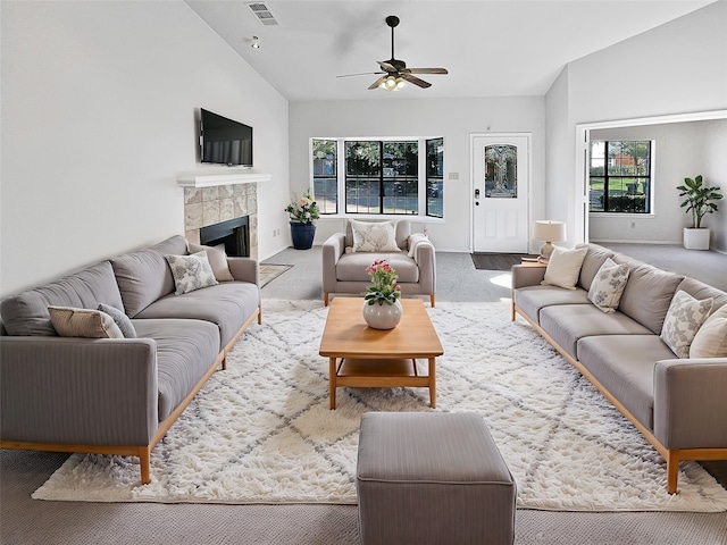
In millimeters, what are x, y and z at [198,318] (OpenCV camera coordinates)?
(-1072, 298, 3721)

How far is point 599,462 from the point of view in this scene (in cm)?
267

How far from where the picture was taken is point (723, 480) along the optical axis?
249cm

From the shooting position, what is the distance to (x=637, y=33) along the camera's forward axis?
642cm

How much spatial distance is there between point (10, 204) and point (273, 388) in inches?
70.6

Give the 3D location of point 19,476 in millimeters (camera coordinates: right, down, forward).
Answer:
(-1547, 918, 2582)

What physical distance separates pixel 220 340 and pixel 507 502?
231cm

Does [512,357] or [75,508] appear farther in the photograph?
[512,357]

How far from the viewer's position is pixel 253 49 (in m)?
7.03

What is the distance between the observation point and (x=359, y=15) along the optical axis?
19.5 ft

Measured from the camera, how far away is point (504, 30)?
6.43 m

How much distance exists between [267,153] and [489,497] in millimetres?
7622

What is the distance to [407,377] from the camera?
328cm

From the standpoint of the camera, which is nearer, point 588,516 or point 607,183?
point 588,516

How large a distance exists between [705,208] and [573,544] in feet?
29.1

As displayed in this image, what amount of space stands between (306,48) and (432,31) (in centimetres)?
164

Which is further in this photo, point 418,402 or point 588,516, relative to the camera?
point 418,402

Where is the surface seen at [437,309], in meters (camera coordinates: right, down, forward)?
(0.72, 0.36, 5.58)

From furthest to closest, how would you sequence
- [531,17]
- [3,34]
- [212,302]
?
[531,17] → [212,302] → [3,34]

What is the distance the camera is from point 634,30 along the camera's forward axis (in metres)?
6.29

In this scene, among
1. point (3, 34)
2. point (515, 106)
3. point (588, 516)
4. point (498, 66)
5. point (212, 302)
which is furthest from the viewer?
point (515, 106)

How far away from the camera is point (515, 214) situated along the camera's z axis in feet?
31.7

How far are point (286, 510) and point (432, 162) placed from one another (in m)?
8.43
